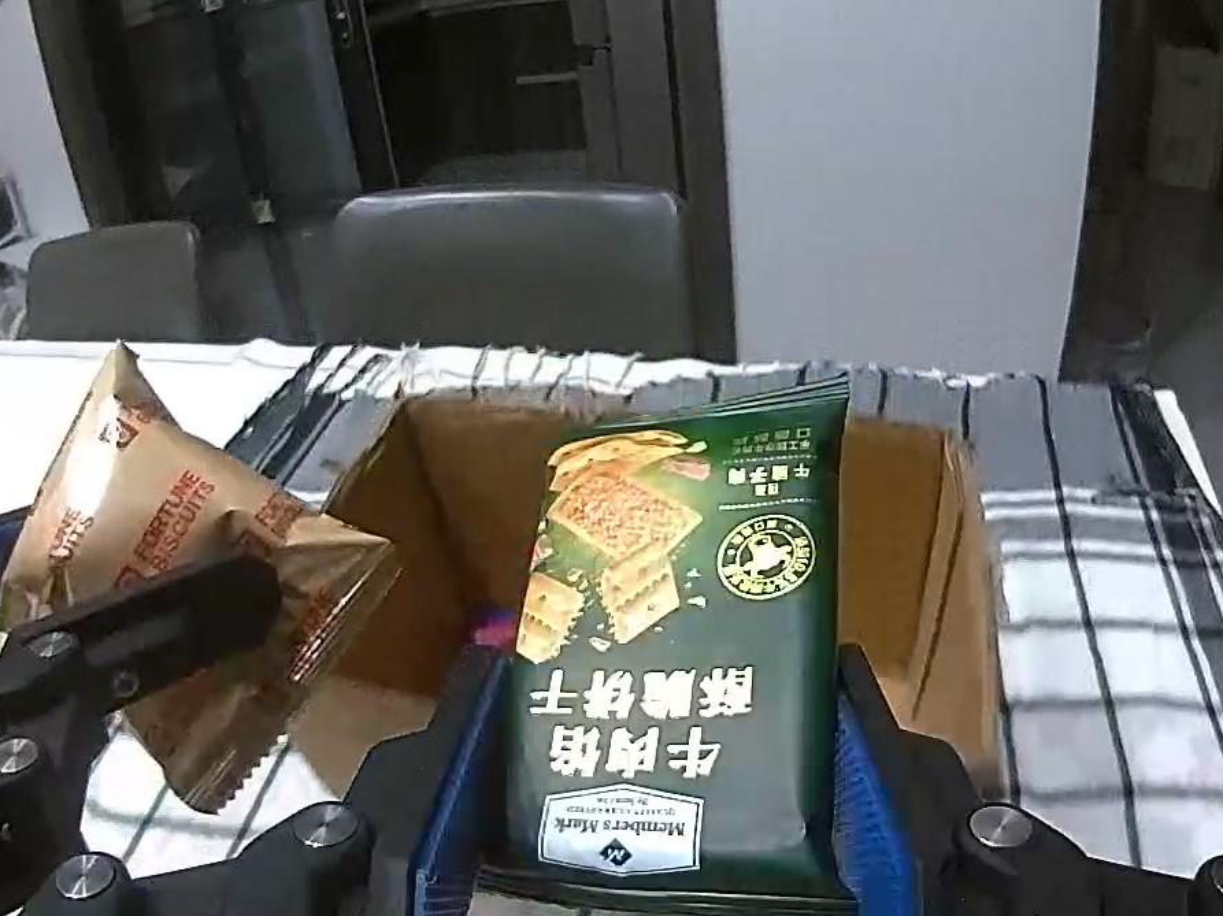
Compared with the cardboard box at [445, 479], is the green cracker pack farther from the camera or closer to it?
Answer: closer
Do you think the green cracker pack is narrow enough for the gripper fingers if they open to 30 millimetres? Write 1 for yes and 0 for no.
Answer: 0
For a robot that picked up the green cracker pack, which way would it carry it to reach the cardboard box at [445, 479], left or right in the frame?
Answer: left
